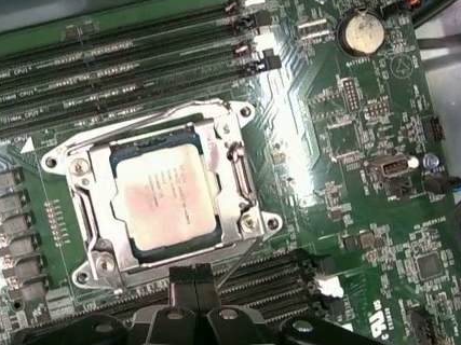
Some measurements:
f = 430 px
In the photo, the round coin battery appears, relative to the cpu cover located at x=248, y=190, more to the right.
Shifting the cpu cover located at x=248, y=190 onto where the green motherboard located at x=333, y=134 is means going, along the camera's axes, 44 millimetres right, 26 millimetres up and 10 millimetres forward.
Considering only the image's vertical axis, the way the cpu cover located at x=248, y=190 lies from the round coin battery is down.
